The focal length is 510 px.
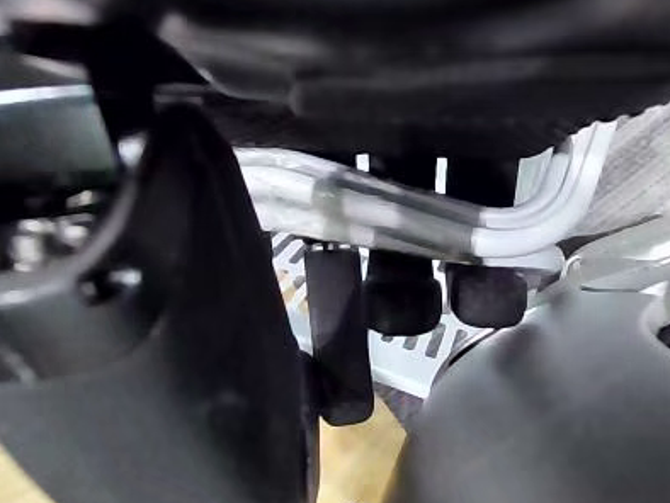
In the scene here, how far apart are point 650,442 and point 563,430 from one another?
1.3cm

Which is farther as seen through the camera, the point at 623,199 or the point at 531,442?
the point at 623,199

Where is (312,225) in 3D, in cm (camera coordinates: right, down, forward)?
(-0.4, -0.5, 9.5)

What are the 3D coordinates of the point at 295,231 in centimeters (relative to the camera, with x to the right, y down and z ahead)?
(-0.7, -0.4, 9.6)

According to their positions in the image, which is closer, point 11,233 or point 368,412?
point 11,233

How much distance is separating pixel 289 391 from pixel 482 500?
34mm

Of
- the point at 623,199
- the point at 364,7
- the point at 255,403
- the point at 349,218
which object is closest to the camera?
the point at 364,7

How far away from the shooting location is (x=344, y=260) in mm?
113

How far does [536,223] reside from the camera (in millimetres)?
90

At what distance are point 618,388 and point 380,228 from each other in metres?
0.050

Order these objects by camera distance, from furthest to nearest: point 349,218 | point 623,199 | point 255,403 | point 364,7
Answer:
point 623,199 → point 349,218 → point 255,403 → point 364,7

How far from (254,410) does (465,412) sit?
0.050 meters

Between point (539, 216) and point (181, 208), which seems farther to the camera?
point (539, 216)

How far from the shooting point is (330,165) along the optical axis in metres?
0.089

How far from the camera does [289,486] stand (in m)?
0.083

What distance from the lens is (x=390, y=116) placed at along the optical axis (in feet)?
0.198

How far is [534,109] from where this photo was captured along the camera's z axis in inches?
2.31

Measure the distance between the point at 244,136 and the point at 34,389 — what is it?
4.0 cm

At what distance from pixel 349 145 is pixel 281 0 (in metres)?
0.029

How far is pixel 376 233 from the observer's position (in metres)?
0.095

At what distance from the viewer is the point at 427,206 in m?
0.092

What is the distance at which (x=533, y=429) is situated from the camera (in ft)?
0.275

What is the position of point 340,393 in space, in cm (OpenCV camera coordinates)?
(0.2, 3.1, 11.5)
